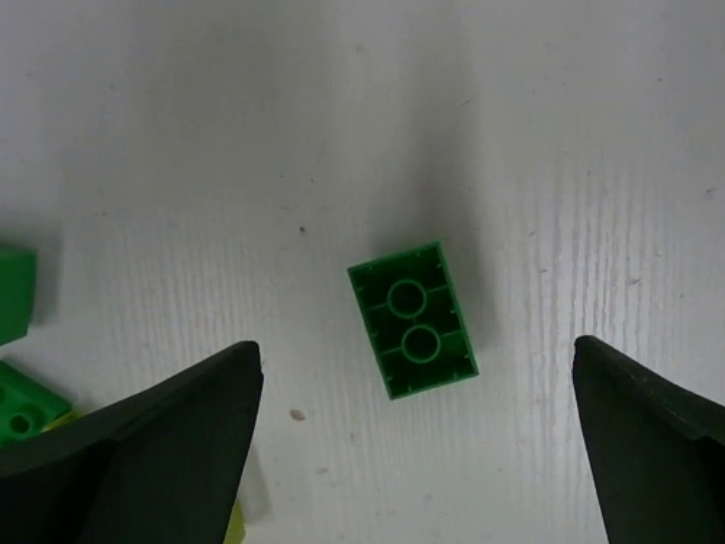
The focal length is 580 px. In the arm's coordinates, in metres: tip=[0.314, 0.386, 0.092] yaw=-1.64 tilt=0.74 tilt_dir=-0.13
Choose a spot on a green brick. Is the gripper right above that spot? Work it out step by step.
Green brick: at (406, 296)
Where the gripper would land: (414, 319)
Offset right in the picture ≈ -0.002 m
Offset up in the picture ≈ 0.007 m
Picture right, in the arm's axes = (cos(yaw), sin(yaw)) = (cos(-1.64), sin(-1.64)) = (-0.069, -0.998)
Picture up, in the arm's axes = (-sin(yaw), cos(yaw)) = (0.998, -0.069)
Move = offset right × picture right + offset up × picture up = -0.002 × (-0.069, -0.998) + 0.007 × (0.998, -0.069) = (0.007, 0.002) m
Goal = tip + move = (0.314, 0.386) + (0.007, 0.002) = (0.321, 0.388) m
Length of the move = √(0.007² + 0.002²) = 0.007 m
Lined up (within 0.02 m)? 0.007 < 0.02, so yes
